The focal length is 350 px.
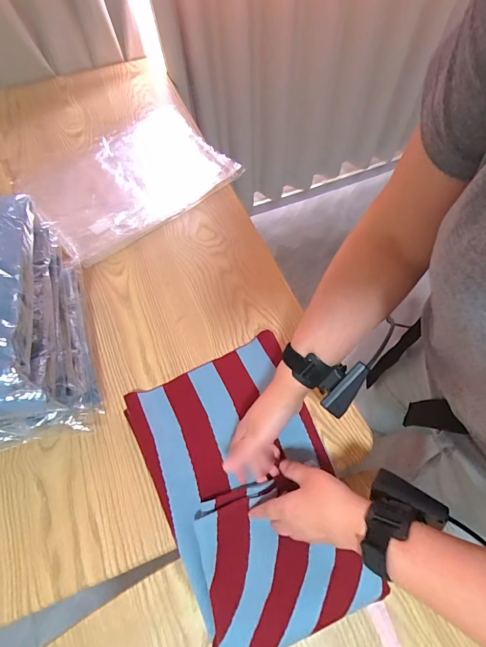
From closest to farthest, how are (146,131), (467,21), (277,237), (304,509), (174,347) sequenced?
(467,21) < (304,509) < (174,347) < (146,131) < (277,237)

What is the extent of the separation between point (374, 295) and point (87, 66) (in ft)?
3.629

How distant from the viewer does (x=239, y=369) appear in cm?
55.0

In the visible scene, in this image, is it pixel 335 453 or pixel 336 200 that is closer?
pixel 335 453

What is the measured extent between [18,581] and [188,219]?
0.613m

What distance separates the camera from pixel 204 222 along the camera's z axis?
707 mm

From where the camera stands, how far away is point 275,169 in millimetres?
1627

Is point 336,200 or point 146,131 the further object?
point 336,200

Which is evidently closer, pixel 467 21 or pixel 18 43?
pixel 467 21

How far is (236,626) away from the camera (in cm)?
38.2

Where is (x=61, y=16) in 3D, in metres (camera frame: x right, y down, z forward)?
(-0.456, -0.774, 0.892)

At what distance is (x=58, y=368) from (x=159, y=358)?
16.0 centimetres

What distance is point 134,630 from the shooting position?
410 mm

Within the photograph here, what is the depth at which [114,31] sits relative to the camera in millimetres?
945

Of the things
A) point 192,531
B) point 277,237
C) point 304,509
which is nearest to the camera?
point 304,509

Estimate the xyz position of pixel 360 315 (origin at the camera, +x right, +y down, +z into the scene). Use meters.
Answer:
(0.123, -0.009, 0.371)

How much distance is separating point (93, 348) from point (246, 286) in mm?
281

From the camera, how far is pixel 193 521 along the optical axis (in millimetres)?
430

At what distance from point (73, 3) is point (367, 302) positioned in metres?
1.075

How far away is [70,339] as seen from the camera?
1.644 ft

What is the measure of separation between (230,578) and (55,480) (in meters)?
0.268

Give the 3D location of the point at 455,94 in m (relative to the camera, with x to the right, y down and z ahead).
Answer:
(0.130, -0.140, 0.217)

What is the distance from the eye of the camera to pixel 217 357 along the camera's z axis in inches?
22.22
